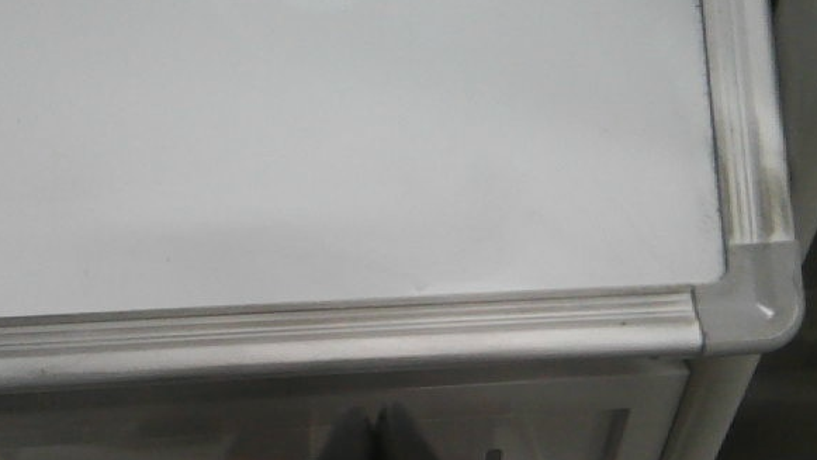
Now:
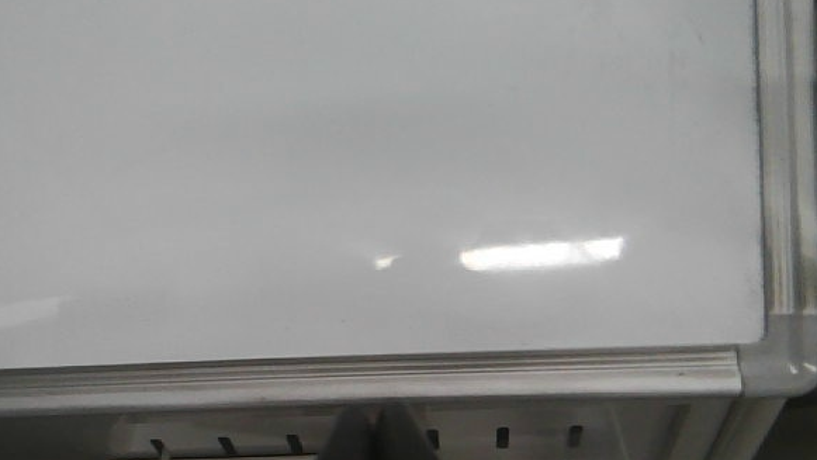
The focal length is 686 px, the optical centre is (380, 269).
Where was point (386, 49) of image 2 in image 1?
out of view
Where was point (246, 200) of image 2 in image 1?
[38, 95]
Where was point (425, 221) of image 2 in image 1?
[285, 126]
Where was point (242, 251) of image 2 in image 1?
[27, 163]
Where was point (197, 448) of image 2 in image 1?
out of view
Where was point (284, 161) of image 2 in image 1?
[94, 44]
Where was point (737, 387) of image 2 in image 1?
[696, 339]
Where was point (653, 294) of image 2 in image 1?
[583, 221]
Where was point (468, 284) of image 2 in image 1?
[344, 210]
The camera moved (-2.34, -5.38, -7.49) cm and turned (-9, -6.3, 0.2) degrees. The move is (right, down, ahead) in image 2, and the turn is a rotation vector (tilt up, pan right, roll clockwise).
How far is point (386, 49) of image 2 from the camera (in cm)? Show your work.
Same point in image 1: out of view, so can't triangulate
Depth ≈ 26.7 cm
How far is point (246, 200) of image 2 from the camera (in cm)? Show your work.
Same point in image 1: (38, 95)
Lens distortion: small
Corrected for the turn = (38, 95) rotated by (9, 6.3, -0.2) degrees = (112, -13)
Parallax in y = -13 - 200 = -213 px
Pixels from centre = -13 - 269 = -282 px
Depth = (focal length · move down - pixels from centre · move ahead) / parallax = (686 · (-5.38) - (-282) · (-7.49)) / (-213) = (-3690.68 - 2112.18) / (-213) = -5802.86 / (-213) = 27.2 cm
